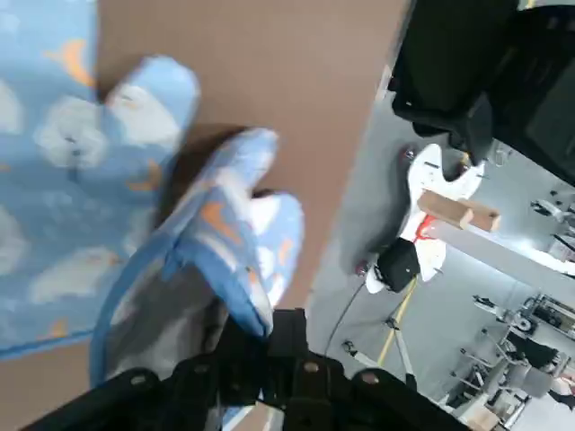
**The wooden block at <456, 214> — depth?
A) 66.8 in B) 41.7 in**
A

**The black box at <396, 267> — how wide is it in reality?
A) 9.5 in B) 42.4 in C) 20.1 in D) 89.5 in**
A

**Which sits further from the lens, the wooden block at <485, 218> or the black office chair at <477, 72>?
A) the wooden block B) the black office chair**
A

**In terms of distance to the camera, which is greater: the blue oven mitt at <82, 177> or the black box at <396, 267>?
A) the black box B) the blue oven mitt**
A

